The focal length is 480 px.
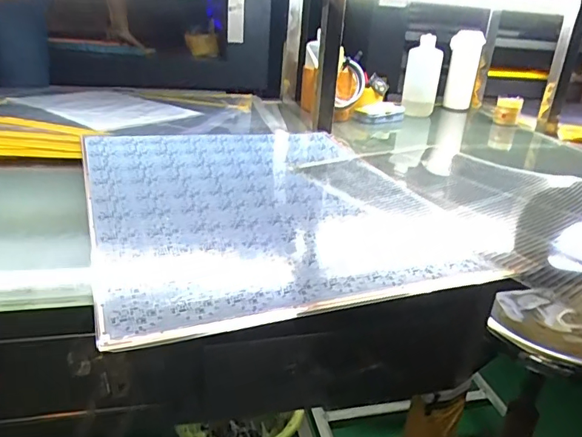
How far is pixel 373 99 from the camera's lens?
3.547ft

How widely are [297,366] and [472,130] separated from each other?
103.3 centimetres

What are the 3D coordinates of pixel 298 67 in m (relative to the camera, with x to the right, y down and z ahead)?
(0.018, -0.354, 1.133)

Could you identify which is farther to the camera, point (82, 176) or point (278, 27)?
point (278, 27)

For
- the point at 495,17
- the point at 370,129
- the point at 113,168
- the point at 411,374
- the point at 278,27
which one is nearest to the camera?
the point at 411,374

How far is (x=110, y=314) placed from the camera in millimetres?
347

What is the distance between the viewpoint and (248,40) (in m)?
1.916

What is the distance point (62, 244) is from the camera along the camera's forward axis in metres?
0.469

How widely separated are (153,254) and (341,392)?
0.745 feet

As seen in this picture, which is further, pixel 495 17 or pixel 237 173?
pixel 495 17

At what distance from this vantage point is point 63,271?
458 mm

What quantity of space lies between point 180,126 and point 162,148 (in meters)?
0.129

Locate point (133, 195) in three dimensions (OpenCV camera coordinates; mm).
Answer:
(-180, -27, 552)

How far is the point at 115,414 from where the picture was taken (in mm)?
435

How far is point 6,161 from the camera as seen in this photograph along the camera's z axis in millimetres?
628

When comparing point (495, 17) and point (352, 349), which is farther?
point (495, 17)

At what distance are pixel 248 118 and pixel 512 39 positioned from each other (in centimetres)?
131.7

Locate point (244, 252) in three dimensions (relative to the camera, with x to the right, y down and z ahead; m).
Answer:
(-0.049, 0.036, 0.500)

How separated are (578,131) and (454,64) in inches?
12.66

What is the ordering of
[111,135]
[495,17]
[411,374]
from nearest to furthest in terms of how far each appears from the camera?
1. [411,374]
2. [111,135]
3. [495,17]

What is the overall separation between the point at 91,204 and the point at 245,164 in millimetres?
218

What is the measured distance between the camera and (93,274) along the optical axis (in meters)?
0.473

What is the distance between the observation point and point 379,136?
1.034 meters
